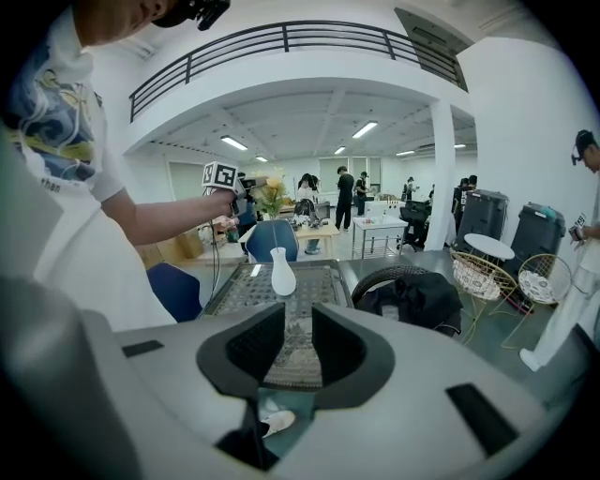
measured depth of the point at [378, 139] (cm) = 394.0
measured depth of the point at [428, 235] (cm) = 192.9
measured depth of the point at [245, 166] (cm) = 535.4
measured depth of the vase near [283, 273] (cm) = 56.9
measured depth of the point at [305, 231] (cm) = 196.1
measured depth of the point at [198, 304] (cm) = 74.8
